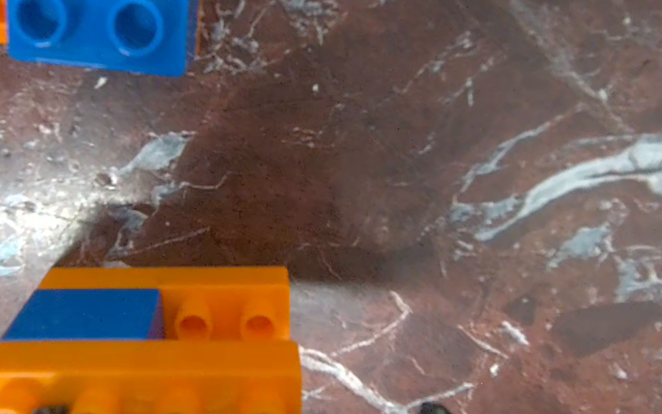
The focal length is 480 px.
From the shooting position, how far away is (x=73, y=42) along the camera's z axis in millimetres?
76

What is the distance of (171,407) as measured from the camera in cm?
9.0

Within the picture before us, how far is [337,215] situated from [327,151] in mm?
17

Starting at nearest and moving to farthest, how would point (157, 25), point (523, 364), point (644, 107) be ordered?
point (157, 25) → point (644, 107) → point (523, 364)

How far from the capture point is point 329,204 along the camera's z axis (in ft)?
0.419

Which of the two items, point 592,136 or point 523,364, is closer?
point 592,136

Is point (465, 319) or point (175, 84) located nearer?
point (175, 84)

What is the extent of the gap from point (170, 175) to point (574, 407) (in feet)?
0.436

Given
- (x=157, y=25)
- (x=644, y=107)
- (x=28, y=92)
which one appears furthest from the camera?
(x=644, y=107)

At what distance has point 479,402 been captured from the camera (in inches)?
6.24

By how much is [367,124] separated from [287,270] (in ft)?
0.130

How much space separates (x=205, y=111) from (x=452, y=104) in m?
0.060

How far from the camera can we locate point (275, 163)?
0.121 meters

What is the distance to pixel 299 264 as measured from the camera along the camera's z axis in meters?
0.133

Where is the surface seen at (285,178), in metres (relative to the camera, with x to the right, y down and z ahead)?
(-0.012, -0.007, 0.123)

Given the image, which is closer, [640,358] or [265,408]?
[265,408]

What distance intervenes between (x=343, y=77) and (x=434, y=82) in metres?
0.022

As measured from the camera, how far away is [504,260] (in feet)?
0.466

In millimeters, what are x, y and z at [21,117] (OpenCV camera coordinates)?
(-76, -20, 106)

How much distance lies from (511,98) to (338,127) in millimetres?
42

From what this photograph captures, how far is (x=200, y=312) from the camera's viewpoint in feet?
0.377

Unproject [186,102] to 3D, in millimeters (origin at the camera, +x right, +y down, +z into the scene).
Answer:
(-36, -24, 112)

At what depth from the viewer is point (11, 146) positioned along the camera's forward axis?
4.24 inches
